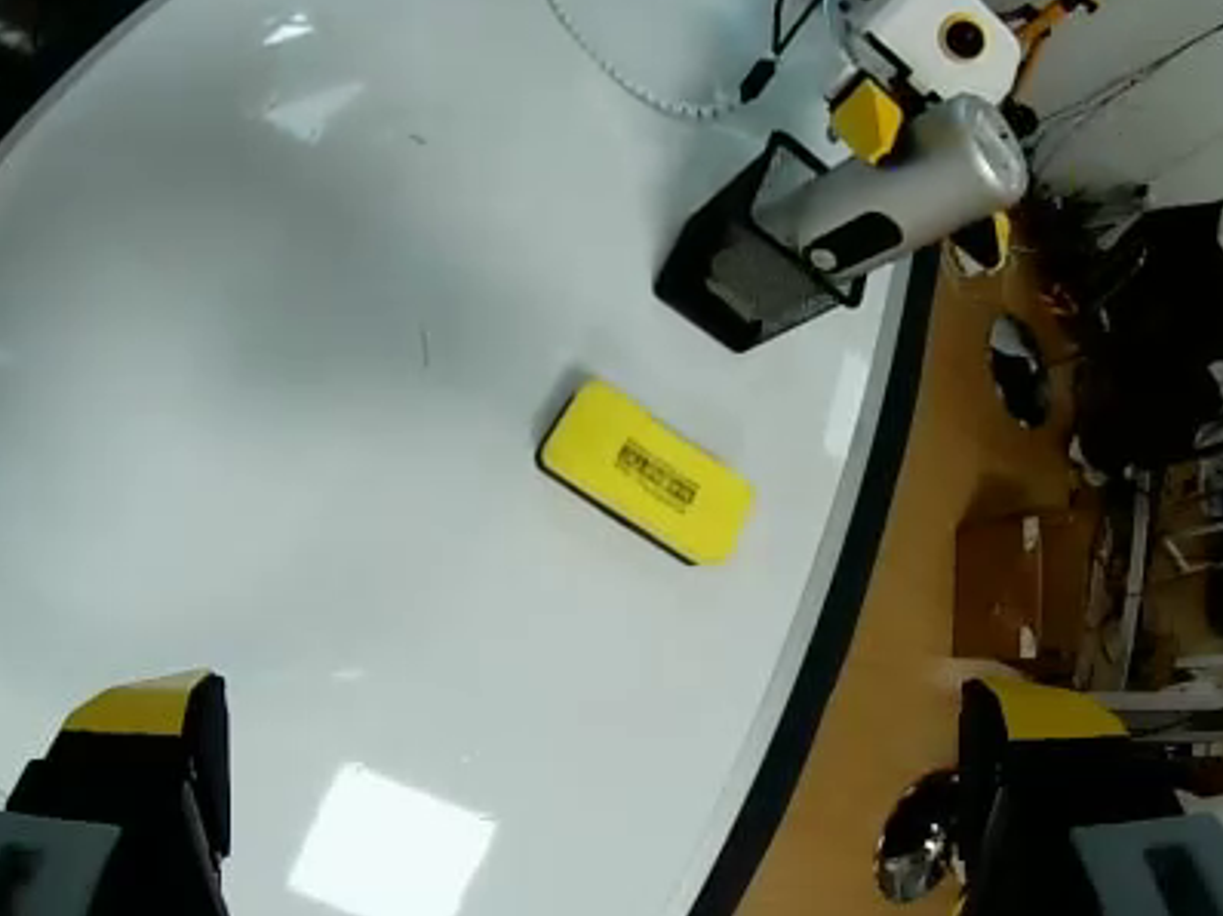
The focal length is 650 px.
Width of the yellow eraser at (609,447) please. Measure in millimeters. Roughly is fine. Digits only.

52

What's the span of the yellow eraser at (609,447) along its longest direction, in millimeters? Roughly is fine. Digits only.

111

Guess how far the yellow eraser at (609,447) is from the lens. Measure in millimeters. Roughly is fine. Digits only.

317

